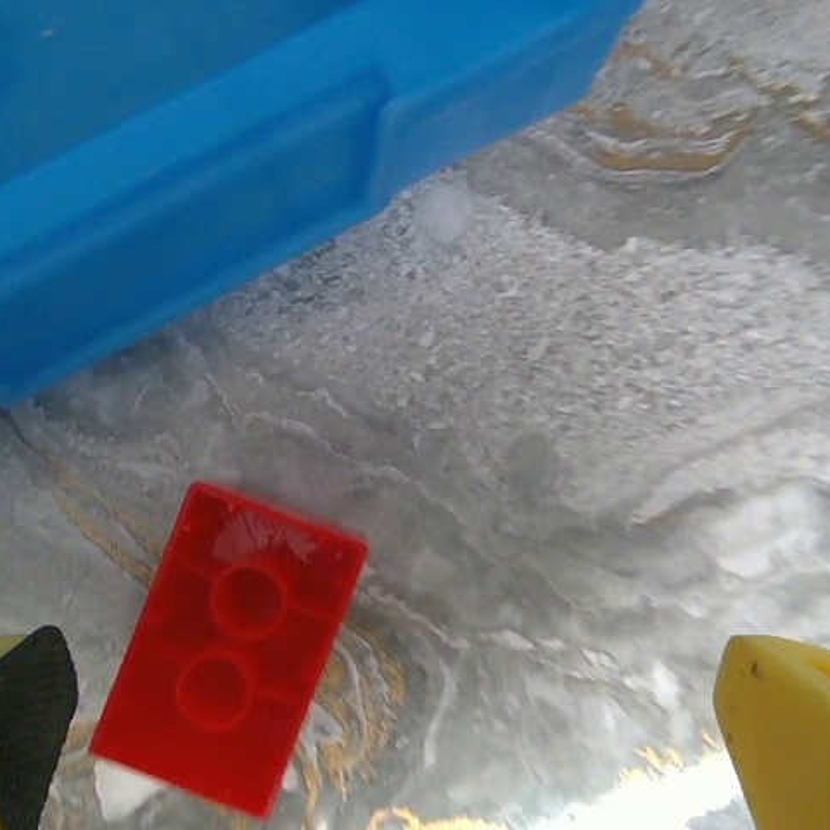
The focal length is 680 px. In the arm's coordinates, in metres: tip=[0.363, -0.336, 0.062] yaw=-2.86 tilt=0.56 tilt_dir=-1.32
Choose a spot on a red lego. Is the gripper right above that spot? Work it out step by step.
Red lego: pixel (253, 588)
Spot straight below the gripper: (384, 615)
Gap right in the picture ≈ -0.024 m
Gap up in the picture ≈ 0.007 m
Picture right, in the arm's axes = (cos(yaw), sin(yaw)) = (cos(-2.86), sin(-2.86)) = (-0.961, -0.278)
Picture up, in the arm's axes = (-sin(yaw), cos(yaw)) = (0.278, -0.961)
Move = gap right × picture right + gap up × picture up = -0.024 × (-0.961, -0.278) + 0.007 × (0.278, -0.961) = (0.025, 0.000) m
Goal = tip + move = (0.363, -0.336) + (0.025, 0.000) = (0.388, -0.336) m
Distance to move = √(0.025² + 0.000²) = 0.025 m
Lined up (within 0.02 m)? 0.025 ≥ 0.02, so no
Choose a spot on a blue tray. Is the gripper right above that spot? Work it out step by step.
Blue tray: pixel (52, 173)
Spot straight below the gripper: (384, 615)
Gap right in the picture ≈ -0.041 m
Gap up in the picture ≈ 0.063 m
Picture right, in the arm's axes = (cos(yaw), sin(yaw)) = (cos(-2.86), sin(-2.86)) = (-0.961, -0.278)
Picture up, in the arm's axes = (-sin(yaw), cos(yaw)) = (0.278, -0.961)
Move = gap right × picture right + gap up × picture up = -0.041 × (-0.961, -0.278) + 0.063 × (0.278, -0.961) = (0.057, -0.049) m
Goal = tip + move = (0.363, -0.336) + (0.057, -0.049) = (0.420, -0.385) m
Distance to move = √(0.057² + (-0.049)²) = 0.075 m
Lined up (within 0.02 m)? 0.075 ≥ 0.02, so no
